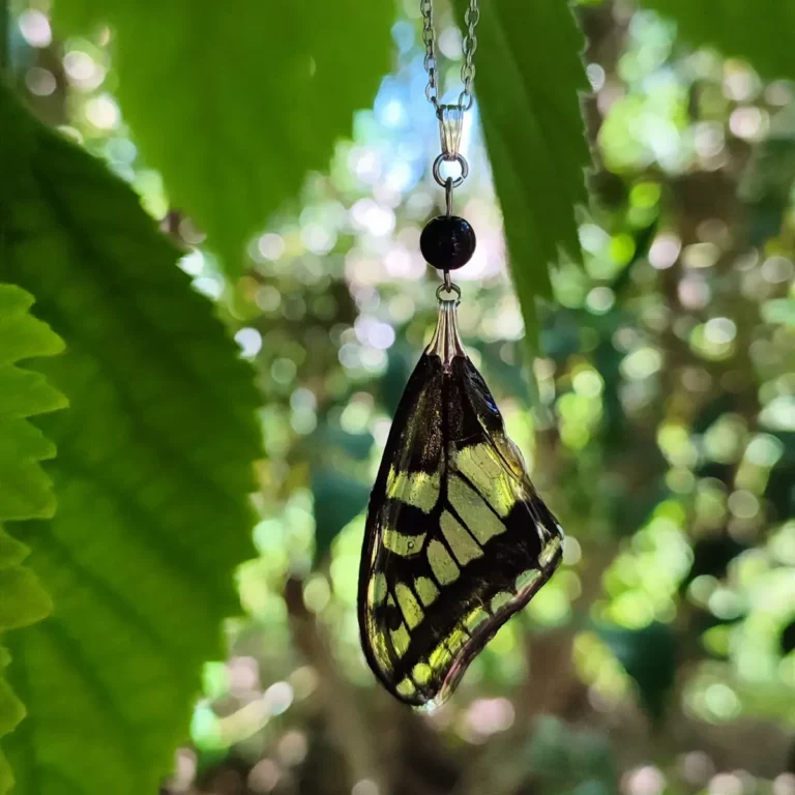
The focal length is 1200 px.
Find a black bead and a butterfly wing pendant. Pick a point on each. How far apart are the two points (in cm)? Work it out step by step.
Black bead: at (447, 242), depth ≈ 13.8 cm
Butterfly wing pendant: at (448, 530), depth ≈ 12.9 cm
Offset in the image plane ≈ 3.2 cm
Depth offset = 13.8 - 12.9 = 0.9 cm
Distance = √(offset in the image plane² + depth offset²) = √(3.2² + 0.9²) = 3.3 cm
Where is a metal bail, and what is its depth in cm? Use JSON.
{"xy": [446, 333], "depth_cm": 13.4}
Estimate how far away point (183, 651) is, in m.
0.12
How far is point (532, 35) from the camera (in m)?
0.12
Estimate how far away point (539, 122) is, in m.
0.12
